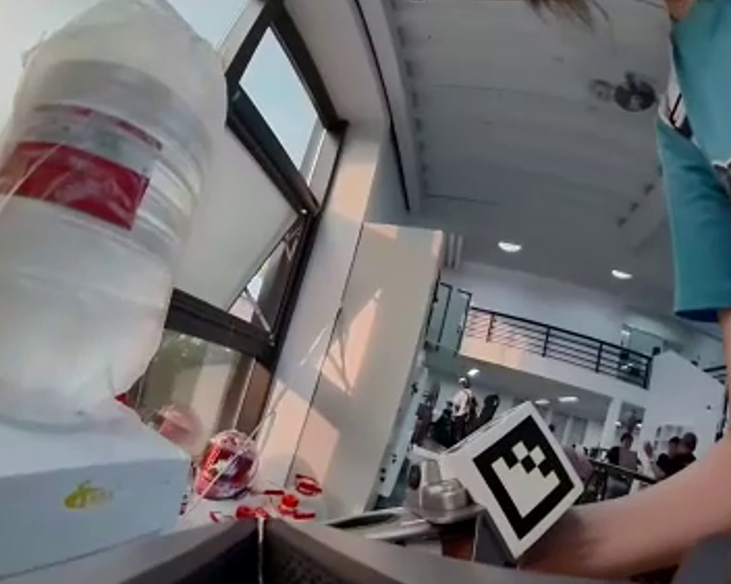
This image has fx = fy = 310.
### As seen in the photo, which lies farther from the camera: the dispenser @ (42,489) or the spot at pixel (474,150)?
spot at pixel (474,150)

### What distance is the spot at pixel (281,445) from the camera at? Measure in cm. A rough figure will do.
139

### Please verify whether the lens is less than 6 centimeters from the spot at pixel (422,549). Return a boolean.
False

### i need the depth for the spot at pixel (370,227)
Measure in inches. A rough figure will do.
68

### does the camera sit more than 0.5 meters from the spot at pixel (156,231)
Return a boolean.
False

